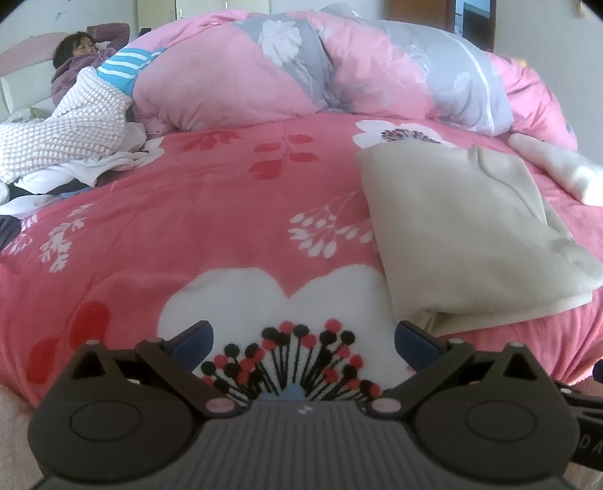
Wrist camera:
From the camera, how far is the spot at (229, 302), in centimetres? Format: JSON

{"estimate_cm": 20.4}

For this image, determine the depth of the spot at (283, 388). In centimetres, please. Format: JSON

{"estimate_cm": 15.7}

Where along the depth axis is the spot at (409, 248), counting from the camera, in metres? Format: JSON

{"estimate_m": 0.190}

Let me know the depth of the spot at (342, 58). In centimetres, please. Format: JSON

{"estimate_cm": 48.8}

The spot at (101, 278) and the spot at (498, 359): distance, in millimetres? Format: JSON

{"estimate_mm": 293}

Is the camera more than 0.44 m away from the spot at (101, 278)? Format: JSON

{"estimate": false}

